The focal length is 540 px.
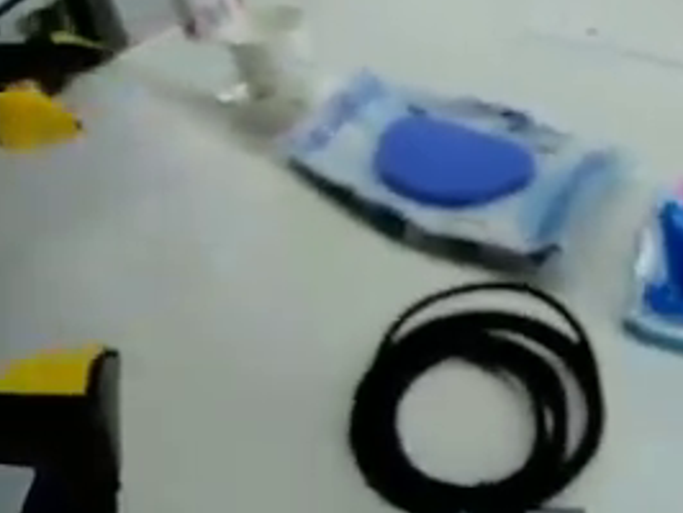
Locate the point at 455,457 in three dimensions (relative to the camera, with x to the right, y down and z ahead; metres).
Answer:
(0.046, 0.090, 0.224)

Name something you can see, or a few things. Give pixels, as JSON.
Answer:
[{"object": "coiled black cable", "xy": [481, 411]}]

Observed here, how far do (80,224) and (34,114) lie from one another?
18.8cm

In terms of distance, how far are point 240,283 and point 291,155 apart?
4.81 inches

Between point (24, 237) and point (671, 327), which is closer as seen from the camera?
point (671, 327)

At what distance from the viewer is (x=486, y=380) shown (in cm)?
24.5

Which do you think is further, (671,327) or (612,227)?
(612,227)

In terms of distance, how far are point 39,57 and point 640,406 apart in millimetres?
398

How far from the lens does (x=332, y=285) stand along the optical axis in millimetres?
307

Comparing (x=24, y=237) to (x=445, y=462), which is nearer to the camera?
(x=445, y=462)

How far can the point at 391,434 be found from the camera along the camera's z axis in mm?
233

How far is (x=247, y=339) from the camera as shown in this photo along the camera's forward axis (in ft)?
0.96

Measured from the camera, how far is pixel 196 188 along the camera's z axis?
398 millimetres

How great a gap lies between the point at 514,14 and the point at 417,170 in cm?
27.6

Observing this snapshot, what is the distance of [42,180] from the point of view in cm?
46.1

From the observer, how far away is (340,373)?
0.27m

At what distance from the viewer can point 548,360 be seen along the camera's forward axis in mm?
238

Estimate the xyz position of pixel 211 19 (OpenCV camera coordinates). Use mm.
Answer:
(-115, -194, 420)
